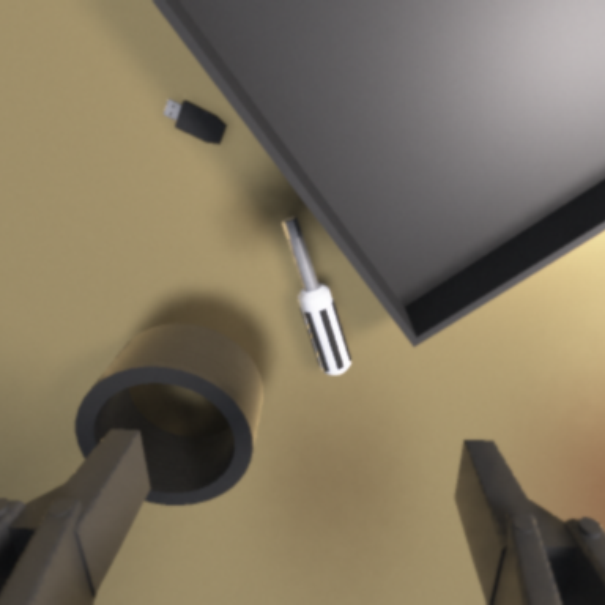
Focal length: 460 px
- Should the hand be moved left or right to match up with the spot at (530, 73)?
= right
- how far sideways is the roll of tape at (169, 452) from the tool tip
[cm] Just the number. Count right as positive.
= -9.5
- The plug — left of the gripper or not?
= Yes.
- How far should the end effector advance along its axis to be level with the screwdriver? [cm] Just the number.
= 11.8
